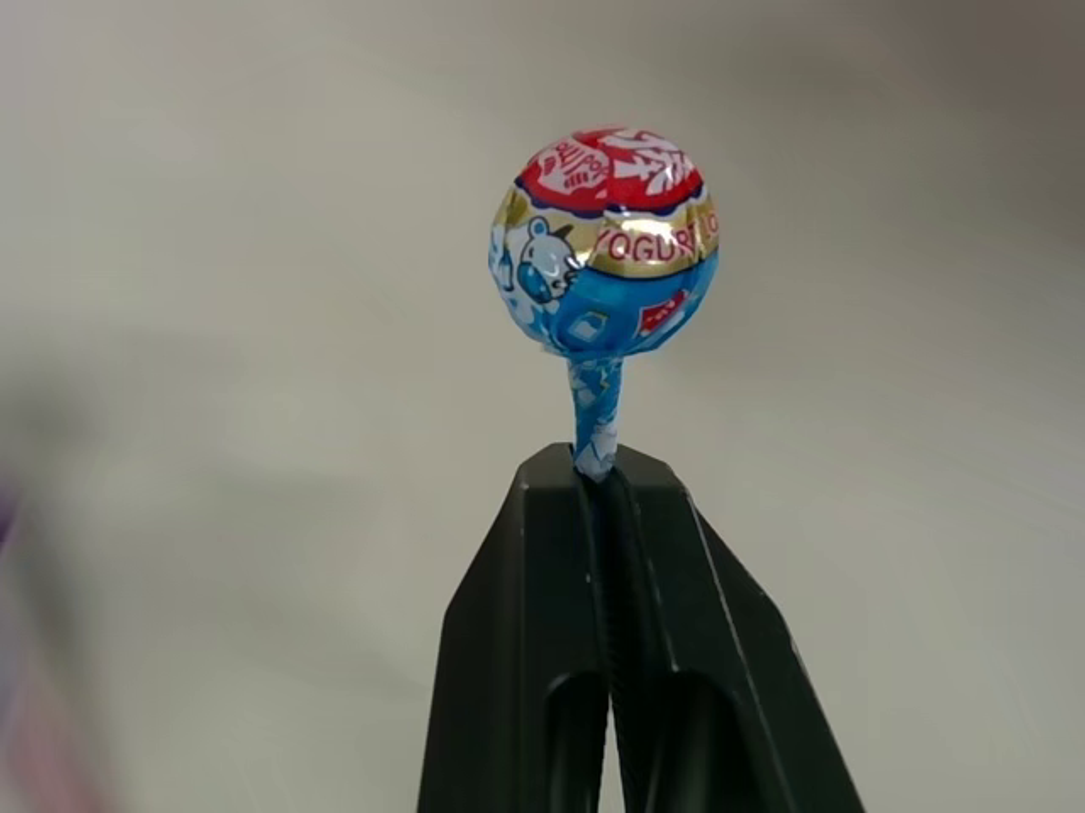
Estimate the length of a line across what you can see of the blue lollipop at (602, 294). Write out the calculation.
True size ≈ 2.5 cm
Opposite edges: (491, 234), (673, 333)
Size in pixels = √((673 - 491)² + (333 - 234)²) = 207 px
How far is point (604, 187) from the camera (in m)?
0.073
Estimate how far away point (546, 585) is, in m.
0.064
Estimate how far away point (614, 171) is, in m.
0.074
